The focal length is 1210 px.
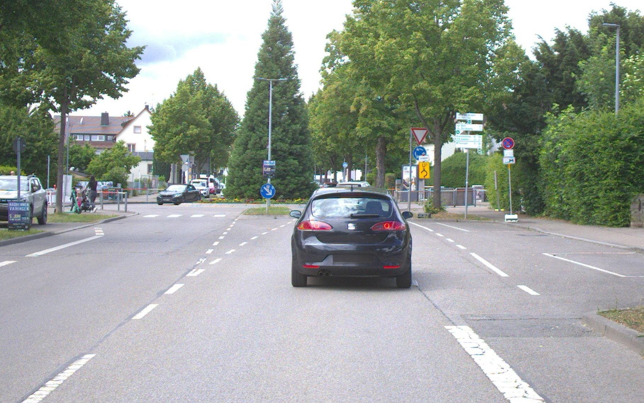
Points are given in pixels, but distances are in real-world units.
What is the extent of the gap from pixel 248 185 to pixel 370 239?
183 ft

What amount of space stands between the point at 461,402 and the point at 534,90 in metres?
39.4

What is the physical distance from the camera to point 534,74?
46.0 meters

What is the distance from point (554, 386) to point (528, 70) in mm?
39432

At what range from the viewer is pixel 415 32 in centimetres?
4667

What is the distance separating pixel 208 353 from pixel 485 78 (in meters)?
36.7

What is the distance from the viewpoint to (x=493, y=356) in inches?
422

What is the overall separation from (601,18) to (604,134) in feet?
41.1

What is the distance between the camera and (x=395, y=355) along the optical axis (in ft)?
35.3

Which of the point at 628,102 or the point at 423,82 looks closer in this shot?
the point at 628,102

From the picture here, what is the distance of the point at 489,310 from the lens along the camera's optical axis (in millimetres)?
14543

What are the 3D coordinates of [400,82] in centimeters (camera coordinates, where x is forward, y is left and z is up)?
(4750, -308, 463)

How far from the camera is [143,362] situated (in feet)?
33.8

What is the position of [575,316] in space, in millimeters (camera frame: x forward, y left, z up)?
(13890, -2909, -1302)

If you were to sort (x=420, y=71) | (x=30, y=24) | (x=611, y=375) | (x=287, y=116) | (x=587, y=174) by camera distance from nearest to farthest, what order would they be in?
(x=611, y=375)
(x=30, y=24)
(x=587, y=174)
(x=420, y=71)
(x=287, y=116)

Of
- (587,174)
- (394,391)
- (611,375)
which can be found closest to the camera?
(394,391)

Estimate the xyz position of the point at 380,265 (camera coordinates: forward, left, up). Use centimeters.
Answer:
(1611, -78, -84)

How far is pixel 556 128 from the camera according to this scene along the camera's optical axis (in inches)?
1820

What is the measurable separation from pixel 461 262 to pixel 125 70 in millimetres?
26524

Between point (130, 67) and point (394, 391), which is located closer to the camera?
point (394, 391)

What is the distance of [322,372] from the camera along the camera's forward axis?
9.86 metres

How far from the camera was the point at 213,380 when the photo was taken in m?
9.37

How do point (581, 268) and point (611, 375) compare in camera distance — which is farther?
point (581, 268)
